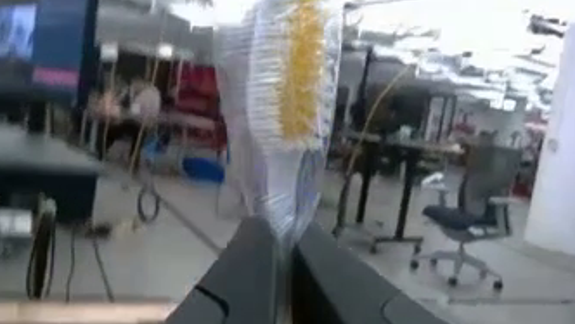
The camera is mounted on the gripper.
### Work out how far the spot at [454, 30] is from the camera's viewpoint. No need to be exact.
539 centimeters.

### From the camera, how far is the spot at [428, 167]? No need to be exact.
529 centimeters.

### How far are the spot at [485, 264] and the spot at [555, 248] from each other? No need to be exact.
131 centimeters.

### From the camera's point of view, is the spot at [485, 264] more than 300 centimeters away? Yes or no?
Yes.

